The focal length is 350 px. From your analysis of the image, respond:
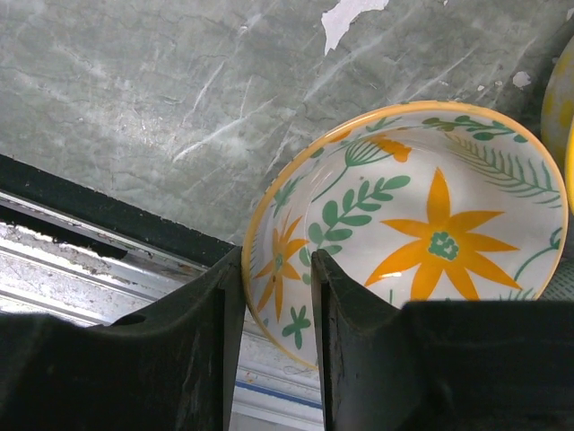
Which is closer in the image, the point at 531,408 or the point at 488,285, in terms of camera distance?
the point at 531,408

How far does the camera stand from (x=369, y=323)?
0.07 m

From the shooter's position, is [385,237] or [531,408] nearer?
[531,408]

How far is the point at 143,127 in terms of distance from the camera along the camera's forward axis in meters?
0.15

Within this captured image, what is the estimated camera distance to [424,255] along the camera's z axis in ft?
0.59

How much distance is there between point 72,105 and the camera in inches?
5.84

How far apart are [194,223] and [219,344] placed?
0.287ft

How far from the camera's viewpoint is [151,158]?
16.1 centimetres

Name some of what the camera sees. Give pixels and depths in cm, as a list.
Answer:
- metal rail [108,260]: 18.4 cm
- orange-flower bowl [430,233]: 17.6 cm

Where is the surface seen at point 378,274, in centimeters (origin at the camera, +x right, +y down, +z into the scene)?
(4.4, 3.2, 18.6)

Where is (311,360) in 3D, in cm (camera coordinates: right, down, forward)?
(0.8, 6.5, 15.5)

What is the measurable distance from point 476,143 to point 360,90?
0.05 metres

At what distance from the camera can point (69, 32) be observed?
0.14 metres

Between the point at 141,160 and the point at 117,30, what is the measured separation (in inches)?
2.09

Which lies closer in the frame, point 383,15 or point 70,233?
point 383,15

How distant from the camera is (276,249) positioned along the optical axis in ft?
0.50

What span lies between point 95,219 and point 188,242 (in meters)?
0.05

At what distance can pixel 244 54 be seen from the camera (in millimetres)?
144
